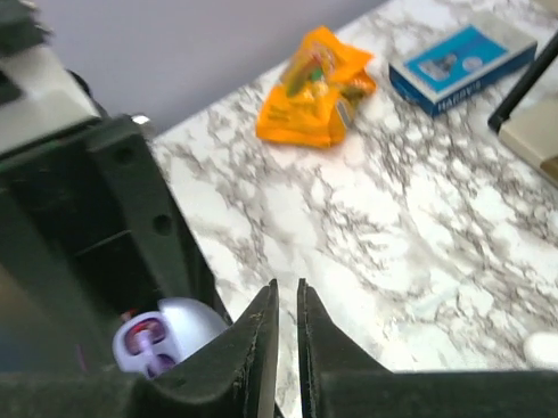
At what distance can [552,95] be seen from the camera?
0.59 meters

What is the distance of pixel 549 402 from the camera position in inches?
1.19

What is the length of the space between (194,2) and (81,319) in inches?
25.58

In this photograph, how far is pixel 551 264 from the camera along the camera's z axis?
0.50 metres

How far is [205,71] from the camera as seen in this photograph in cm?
80.4

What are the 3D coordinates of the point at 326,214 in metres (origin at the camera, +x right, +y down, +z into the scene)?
(0.066, 0.008, 0.620)

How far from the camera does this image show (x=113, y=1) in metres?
0.67

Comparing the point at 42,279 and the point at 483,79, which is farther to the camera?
the point at 483,79

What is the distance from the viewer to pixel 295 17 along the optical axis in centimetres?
81.8

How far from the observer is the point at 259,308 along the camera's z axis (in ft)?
0.39

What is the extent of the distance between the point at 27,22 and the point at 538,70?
59.8 centimetres

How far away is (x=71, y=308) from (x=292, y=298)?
398 millimetres

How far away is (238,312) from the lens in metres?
0.57

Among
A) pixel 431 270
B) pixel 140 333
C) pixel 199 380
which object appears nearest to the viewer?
pixel 199 380

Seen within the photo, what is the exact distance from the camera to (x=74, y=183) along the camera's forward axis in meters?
0.20

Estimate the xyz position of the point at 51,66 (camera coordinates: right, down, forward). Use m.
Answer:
(-0.090, -0.056, 0.186)

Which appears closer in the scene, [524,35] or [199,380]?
[199,380]

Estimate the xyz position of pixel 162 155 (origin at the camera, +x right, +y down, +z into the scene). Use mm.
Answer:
(-196, -90, 777)

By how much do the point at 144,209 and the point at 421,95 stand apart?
56.2 centimetres

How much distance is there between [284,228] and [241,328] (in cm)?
52.2

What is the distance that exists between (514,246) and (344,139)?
0.949 ft

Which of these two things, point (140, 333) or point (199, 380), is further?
point (140, 333)

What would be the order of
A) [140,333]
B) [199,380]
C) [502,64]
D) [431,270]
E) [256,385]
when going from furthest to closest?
[502,64] → [431,270] → [140,333] → [256,385] → [199,380]
